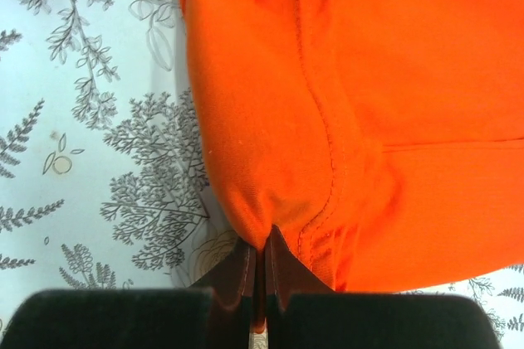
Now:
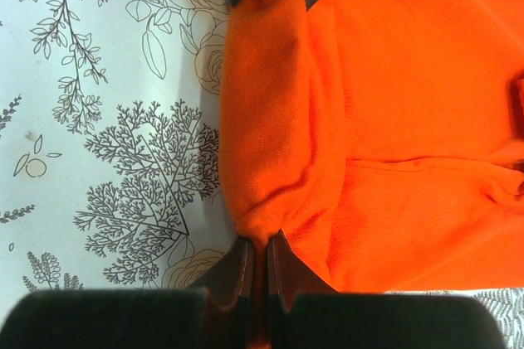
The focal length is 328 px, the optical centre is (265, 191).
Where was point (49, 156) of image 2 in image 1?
[73, 152]
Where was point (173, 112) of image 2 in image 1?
[184, 100]
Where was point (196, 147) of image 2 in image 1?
hidden
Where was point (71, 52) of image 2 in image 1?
[84, 55]
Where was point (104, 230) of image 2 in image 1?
[129, 218]
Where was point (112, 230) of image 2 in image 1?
[136, 218]
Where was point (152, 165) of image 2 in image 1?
[168, 153]
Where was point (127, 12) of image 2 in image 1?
[131, 12]
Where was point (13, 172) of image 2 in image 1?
[42, 171]
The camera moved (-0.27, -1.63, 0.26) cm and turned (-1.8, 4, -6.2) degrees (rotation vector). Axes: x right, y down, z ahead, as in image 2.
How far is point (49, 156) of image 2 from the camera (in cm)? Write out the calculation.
Same point in image 1: (73, 152)
Lens distortion: small
Without the rotation = (73, 152) rotated by (1.8, -4, 6.2) degrees = (46, 117)
Parallax in y = 117 - 156 = -39 px
Pixels from centre = 117 - 191 = -74 px
Depth = (focal length × move down - pixels from centre × move ahead) / parallax = (328 × (-1.63) - (-74) × 0.26) / (-39) = (-534.64 - (-19.24)) / (-39) = -515.4 / (-39) = 13.2 cm
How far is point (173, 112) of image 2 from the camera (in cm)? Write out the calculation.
Same point in image 1: (184, 100)
Lens distortion: small
Without the rotation = (184, 100) rotated by (1.8, -4, 6.2) degrees = (170, 77)
Parallax in y = 77 - 112 = -35 px
Pixels from centre = 77 - 191 = -114 px
Depth = (focal length × move down - pixels from centre × move ahead) / parallax = (328 × (-1.63) - (-114) × 0.26) / (-35) = (-534.64 - (-29.64)) / (-35) = -505 / (-35) = 14.4 cm
